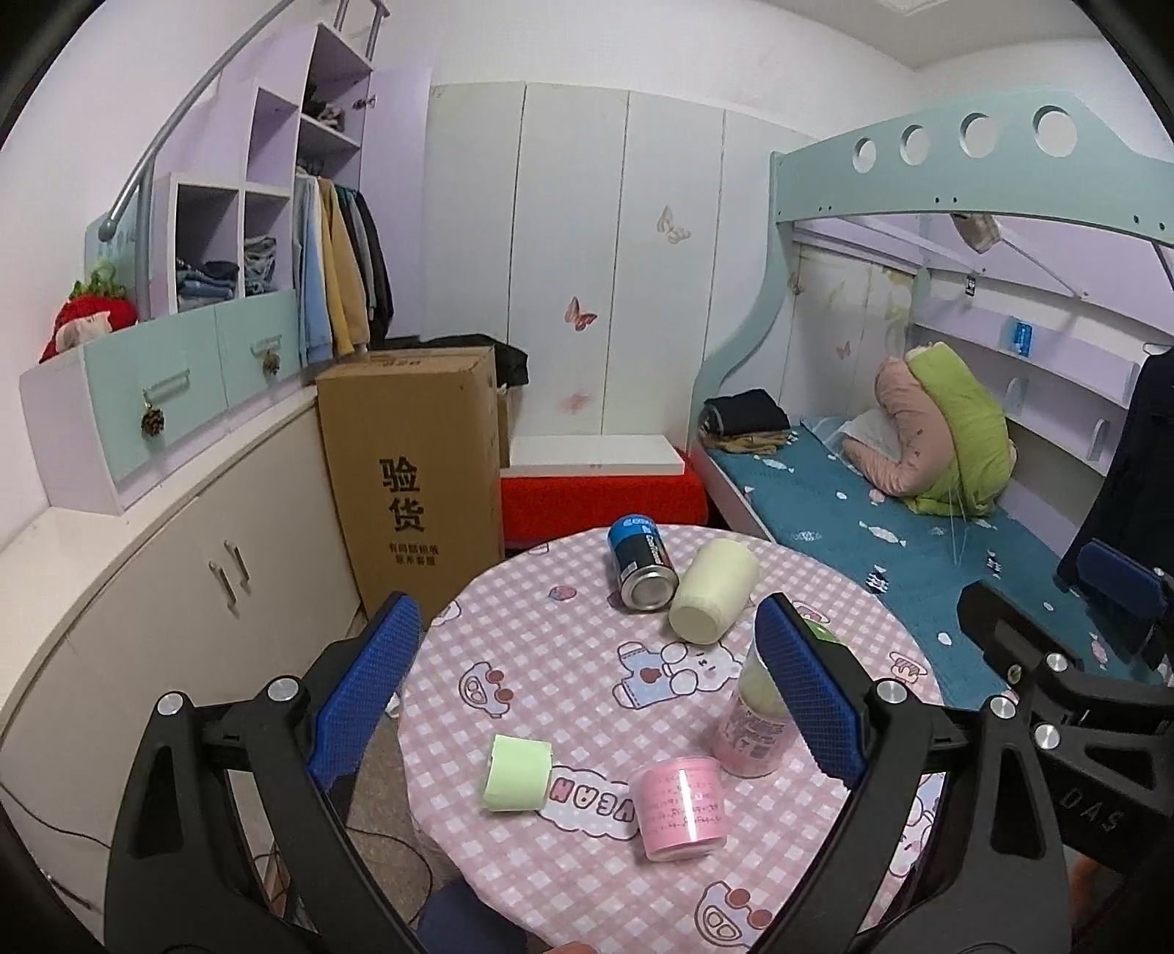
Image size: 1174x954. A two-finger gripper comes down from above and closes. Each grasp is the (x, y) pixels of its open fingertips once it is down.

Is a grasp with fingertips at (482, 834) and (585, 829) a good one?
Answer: No

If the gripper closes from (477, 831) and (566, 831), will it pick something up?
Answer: No

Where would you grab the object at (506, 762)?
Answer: [[475, 786], [569, 773]]

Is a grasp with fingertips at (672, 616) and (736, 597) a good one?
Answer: No

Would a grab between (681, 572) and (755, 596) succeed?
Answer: Yes

